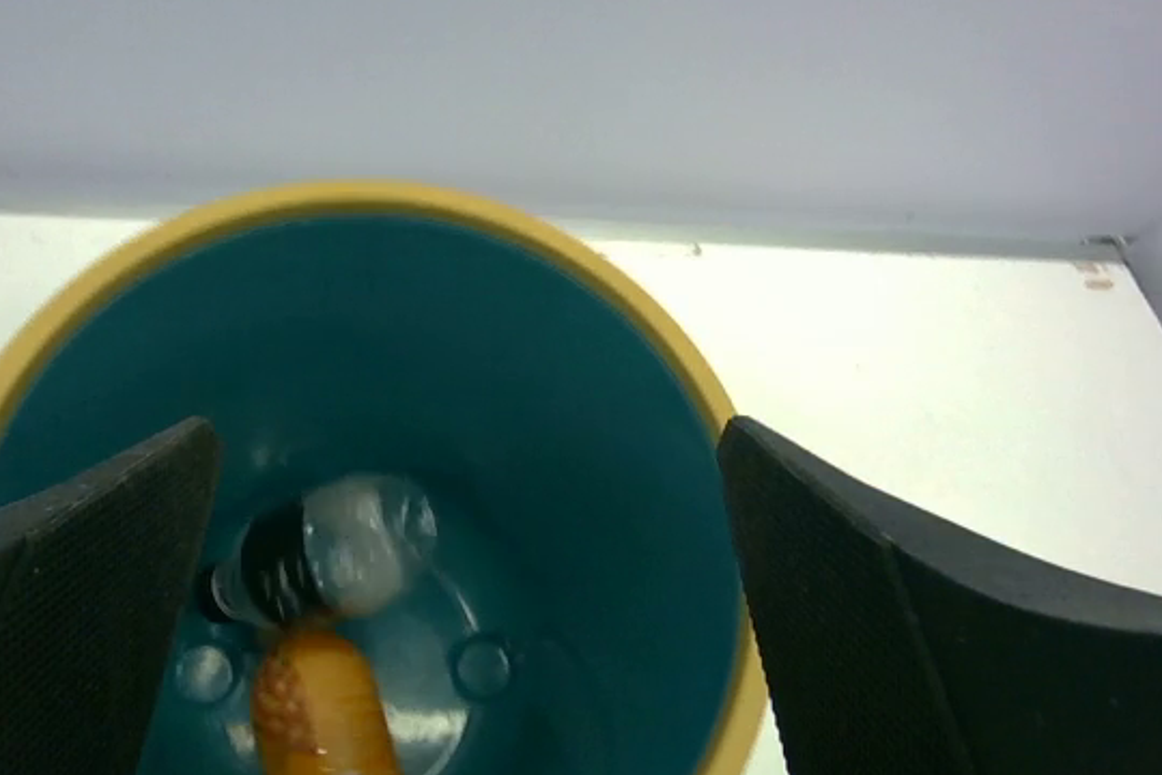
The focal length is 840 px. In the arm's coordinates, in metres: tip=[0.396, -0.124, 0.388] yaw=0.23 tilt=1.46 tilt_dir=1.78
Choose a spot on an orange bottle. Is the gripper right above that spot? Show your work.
Orange bottle: pixel (323, 735)
Spot straight below the gripper: (367, 741)
Offset right in the image ~ -0.019 m
Offset up in the image ~ 0.001 m
Image right, in the arm's axes = (cos(yaw), sin(yaw)) = (cos(0.23), sin(0.23)) = (0.974, 0.228)
Image up, in the arm's axes = (-sin(yaw), cos(yaw)) = (-0.228, 0.974)
Move = offset right * image right + offset up * image up = -0.019 * (0.974, 0.228) + 0.001 * (-0.228, 0.974) = (-0.019, -0.003) m
New position = tip + move = (0.396, -0.124) + (-0.019, -0.003) = (0.377, -0.127) m
Distance to move = sqrt((-0.019)**2 + (-0.003)**2) = 0.019 m
Lined up (within 0.02 m)? 0.019 < 0.02, so yes
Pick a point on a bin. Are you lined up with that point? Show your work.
Bin: pixel (534, 459)
Spot straight below the gripper: (367, 741)
Offset right in the image ~ 0.064 m
Offset up in the image ~ 0.112 m
Image right, in the arm's axes = (cos(yaw), sin(yaw)) = (cos(0.23), sin(0.23)) = (0.974, 0.228)
Image up, in the arm's axes = (-sin(yaw), cos(yaw)) = (-0.228, 0.974)
Move = offset right * image right + offset up * image up = 0.064 * (0.974, 0.228) + 0.112 * (-0.228, 0.974) = (0.037, 0.124) m
New position = tip + move = (0.396, -0.124) + (0.037, 0.124) = (0.433, 0.000) m
Distance to move = sqrt(0.037**2 + 0.124**2) = 0.129 m
Lined up (within 0.02 m)? 0.129 >= 0.02, so no
